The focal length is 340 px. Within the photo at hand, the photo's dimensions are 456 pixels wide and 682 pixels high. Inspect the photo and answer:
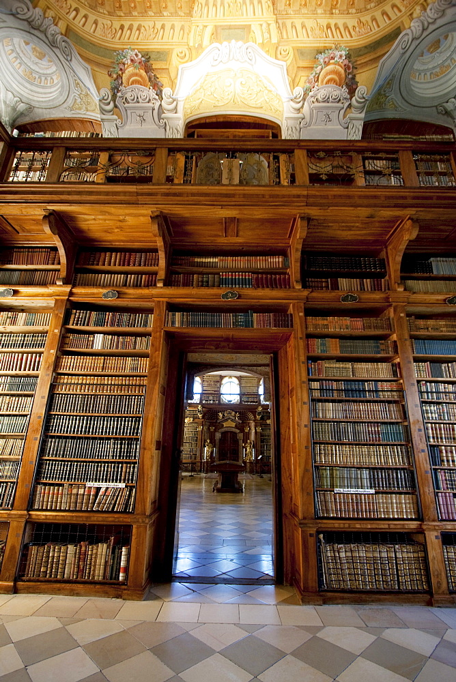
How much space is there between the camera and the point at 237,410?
14.0 metres

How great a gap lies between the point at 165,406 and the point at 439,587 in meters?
2.86

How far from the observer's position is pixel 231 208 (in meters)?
3.35

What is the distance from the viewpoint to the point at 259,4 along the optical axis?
4.50m

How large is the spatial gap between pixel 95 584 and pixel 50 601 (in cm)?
34

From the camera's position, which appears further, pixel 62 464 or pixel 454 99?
pixel 454 99

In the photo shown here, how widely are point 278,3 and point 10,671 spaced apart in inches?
279

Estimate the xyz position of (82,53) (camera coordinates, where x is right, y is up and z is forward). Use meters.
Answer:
(-2.05, 4.06, 4.74)

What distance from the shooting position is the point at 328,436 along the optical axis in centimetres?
311

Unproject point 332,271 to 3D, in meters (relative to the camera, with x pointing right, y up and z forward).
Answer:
(1.17, 0.78, 3.77)

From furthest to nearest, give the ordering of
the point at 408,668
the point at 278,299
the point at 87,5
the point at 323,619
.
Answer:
1. the point at 87,5
2. the point at 278,299
3. the point at 323,619
4. the point at 408,668

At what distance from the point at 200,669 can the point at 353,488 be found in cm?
176

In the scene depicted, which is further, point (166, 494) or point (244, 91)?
point (244, 91)

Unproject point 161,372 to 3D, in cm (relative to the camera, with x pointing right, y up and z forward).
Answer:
(-66, -32, 334)

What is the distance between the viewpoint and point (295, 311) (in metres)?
3.43

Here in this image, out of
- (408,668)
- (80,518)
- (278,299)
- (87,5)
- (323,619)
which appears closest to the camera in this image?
(408,668)

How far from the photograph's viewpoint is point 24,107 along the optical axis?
16.5 feet

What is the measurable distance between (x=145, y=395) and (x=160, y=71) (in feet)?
15.6

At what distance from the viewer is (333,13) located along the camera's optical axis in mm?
4582

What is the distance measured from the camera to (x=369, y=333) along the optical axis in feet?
11.2

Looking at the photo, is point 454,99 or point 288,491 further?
point 454,99

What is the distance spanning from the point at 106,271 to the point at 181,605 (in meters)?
3.24

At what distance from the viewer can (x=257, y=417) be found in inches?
547
